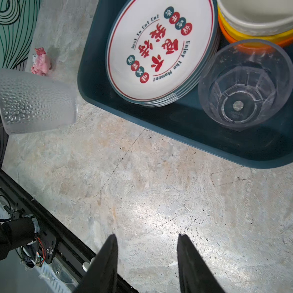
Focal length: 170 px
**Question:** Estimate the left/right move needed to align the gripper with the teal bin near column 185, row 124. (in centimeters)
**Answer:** 6.9 right

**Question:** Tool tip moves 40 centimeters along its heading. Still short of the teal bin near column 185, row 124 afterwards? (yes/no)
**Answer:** no

